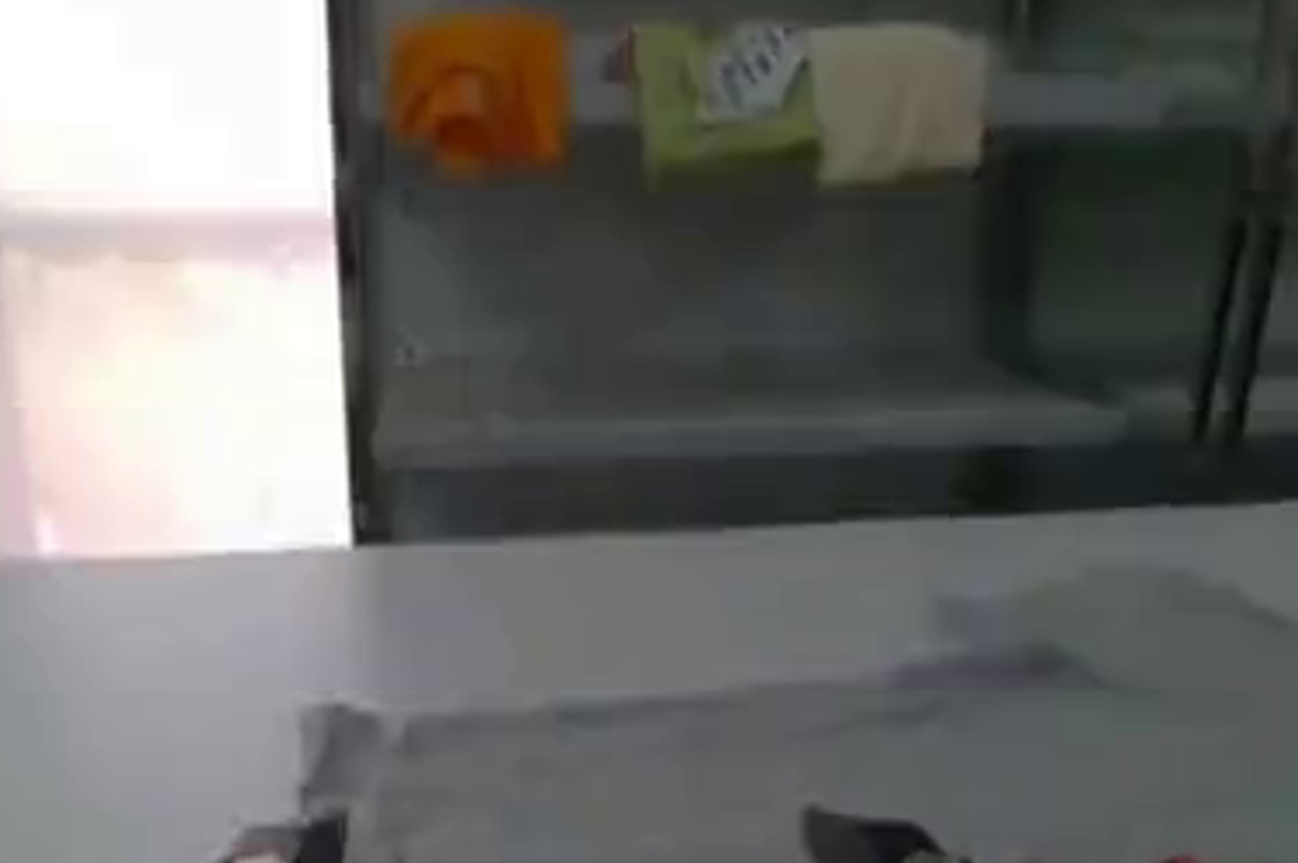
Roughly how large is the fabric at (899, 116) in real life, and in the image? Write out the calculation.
Real span ~ 15.7 cm
Edges: (899, 25), (899, 177)
Span in pixels = 177 - 25 = 152 px
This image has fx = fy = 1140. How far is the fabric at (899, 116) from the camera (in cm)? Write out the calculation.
Depth = focal length * real span / span in pixels = 1140 * 15.7 / 152 = 117.8 cm
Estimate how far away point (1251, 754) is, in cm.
48.5
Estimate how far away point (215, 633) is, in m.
0.615
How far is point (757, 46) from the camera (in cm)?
119.2
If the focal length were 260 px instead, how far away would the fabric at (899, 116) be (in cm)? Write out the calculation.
Depth = focal length * real span / span in pixels = 260 * 15.7 / 152 = 26.9 cm
